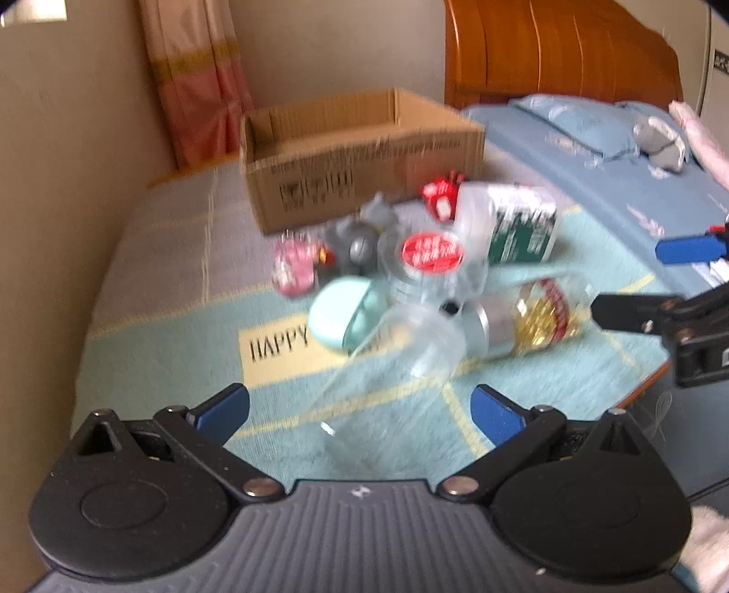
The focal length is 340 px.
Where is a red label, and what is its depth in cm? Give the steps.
Pixel: (426, 252)
Opposite edges: (401, 253), (463, 253)
Apparent size = 463 − 401 = 62 px
True size ≈ 4.4 cm
Distance from the camera = focal length × true size / apparent size = 340 × 4.4 / 62 = 24.1 cm
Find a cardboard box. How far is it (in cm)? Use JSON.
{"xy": [312, 161], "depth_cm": 28.0}
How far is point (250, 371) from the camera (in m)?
0.221
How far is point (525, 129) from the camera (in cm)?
83.5
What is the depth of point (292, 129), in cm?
47.0
